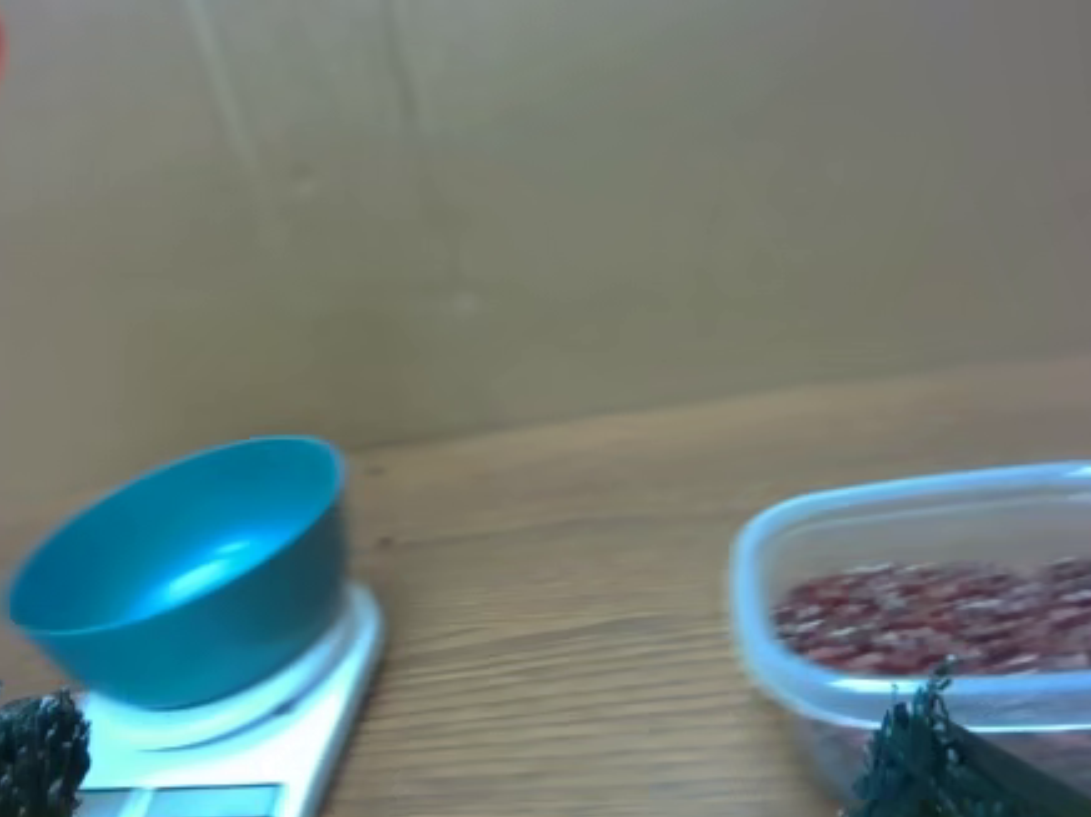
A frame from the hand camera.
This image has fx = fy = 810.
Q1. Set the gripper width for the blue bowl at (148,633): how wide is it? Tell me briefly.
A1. Maybe 13.2 centimetres.

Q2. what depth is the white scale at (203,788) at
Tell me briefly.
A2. 34.0 centimetres.

